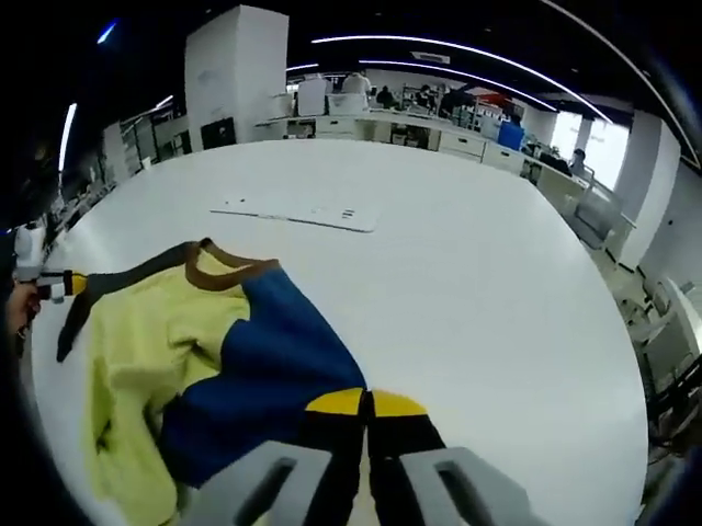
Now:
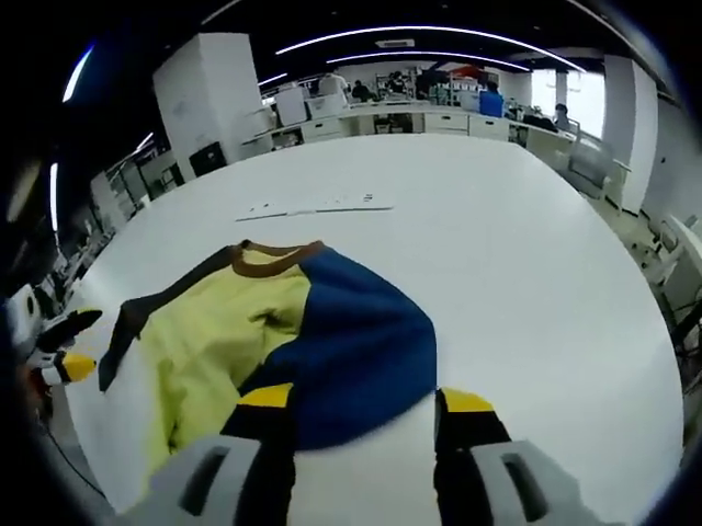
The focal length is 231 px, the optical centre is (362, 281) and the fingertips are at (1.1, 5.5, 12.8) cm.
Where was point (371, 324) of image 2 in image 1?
[293, 379]
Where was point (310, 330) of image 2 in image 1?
[231, 371]
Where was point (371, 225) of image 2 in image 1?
[342, 247]
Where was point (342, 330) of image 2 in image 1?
[261, 382]
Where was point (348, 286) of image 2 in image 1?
[283, 326]
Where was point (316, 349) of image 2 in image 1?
[230, 396]
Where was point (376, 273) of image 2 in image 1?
[321, 314]
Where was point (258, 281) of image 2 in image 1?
[203, 292]
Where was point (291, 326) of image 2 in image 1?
[212, 361]
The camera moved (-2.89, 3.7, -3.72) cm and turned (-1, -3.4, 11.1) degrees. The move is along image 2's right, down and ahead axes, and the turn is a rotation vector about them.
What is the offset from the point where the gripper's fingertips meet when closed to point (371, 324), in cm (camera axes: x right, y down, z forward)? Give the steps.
In image 1: (293, 379)
Lens distortion: too large to triangulate
Estimated depth ≈ 17.1 cm
Right of the camera = (x - centre x) · depth / focal length = (371 - 362) · 17.1 / 231 = 0.7 cm
Down from the camera = (y - centre y) · depth / focal length = (324 - 281) · 17.1 / 231 = 3.2 cm
Offset = (right, down, depth) - fingertips = (0.7, 3.2, 17.1) - (1.1, 5.5, 12.8) = (-0.4, -2.3, 4.3) cm
Is that point where the fingertips would close? no
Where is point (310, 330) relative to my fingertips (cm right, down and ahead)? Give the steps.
In image 1: (231, 371)
Lens distortion: too large to triangulate
Estimated depth ≈ 17.2 cm
Right of the camera = (x - centre x) · depth / focal length = (310 - 362) · 17.2 / 231 = -3.9 cm
Down from the camera = (y - centre y) · depth / focal length = (330 - 281) · 17.2 / 231 = 3.6 cm
Offset = (right, down, depth) - fingertips = (-3.9, 3.6, 17.2) - (1.1, 5.5, 12.8) = (-5.0, -1.9, 4.4) cm
Is that point where the fingertips would close? no
